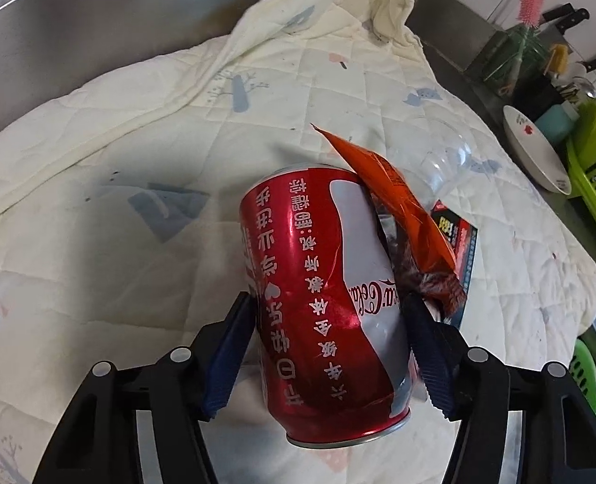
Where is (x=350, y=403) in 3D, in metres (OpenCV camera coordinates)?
(0.016, 0.054, 0.085)

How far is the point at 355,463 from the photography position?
0.399ft

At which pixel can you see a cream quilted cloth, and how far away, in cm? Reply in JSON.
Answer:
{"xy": [93, 182], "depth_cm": 14.6}

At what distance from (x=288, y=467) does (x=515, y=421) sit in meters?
0.182

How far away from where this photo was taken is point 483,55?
0.386 m

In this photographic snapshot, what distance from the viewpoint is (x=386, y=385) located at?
3.44 inches

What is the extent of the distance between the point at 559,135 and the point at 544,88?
128 millimetres

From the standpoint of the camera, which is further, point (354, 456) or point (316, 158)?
point (316, 158)

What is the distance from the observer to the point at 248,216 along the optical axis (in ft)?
0.384

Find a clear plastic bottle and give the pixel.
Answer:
(445, 160)

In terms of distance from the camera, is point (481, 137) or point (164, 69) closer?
point (164, 69)

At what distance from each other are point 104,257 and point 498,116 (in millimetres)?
559

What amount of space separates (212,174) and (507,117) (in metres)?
0.444

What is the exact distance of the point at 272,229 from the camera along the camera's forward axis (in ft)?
0.352

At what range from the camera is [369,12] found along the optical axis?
0.276 meters

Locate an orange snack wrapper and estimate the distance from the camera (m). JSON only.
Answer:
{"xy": [397, 211], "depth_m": 0.106}

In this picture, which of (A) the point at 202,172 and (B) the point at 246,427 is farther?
(A) the point at 202,172

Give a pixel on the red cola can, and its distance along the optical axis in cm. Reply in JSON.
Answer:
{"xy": [327, 310], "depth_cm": 9.4}

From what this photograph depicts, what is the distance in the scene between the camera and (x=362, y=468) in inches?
4.74

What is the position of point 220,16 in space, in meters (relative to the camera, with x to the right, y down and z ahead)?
(-0.080, -0.206, 0.203)

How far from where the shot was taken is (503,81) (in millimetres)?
423
